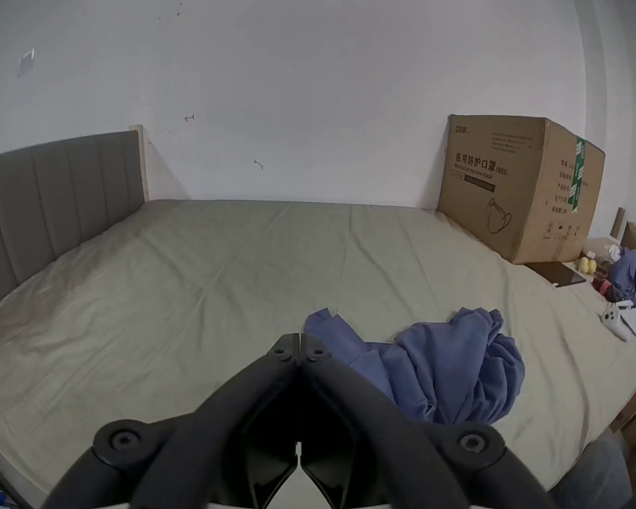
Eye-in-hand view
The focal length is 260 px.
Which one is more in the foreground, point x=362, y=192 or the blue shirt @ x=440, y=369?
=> the blue shirt @ x=440, y=369
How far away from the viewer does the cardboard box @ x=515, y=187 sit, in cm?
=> 69.7 centimeters
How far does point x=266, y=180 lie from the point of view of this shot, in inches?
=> 44.2 inches
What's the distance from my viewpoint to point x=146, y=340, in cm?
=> 35.5 centimeters
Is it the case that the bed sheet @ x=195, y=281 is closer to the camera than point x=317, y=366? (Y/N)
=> N
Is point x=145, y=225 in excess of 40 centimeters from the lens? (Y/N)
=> Y
